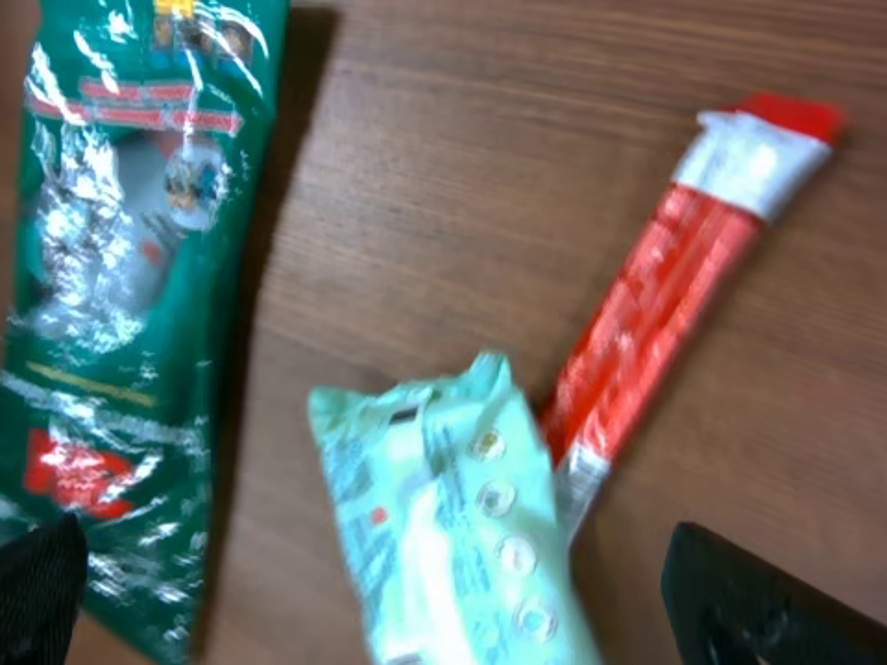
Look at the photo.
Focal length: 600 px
Q1. hand lined up w/ the teal packet seen at (431, 446) to within 0.02 m? Write 1 for yes and 0 for no.
A1. 0

Q2. Give the along-axis distance from the fingertip plane to the green glove pack seen at (152, 74). Reply in plain English.
A2. Projected onto the approach axis, the distance from the fingertips to the green glove pack seen at (152, 74) comes to 0.191 m.

Q3. Along the tool's pointing axis, how far past the tip is the teal packet seen at (431, 446)? Reply in plain English.
A3. The teal packet seen at (431, 446) lies ahead of the gripper tips, along the gripper axis, by 0.082 m.

Q4. In this wrist-cam shot, is the green glove pack seen at (152, 74) on the left or the right side of the fingers? Reply in plain English.
A4. Aligning the TCP with the green glove pack seen at (152, 74) requires a shift to the left.

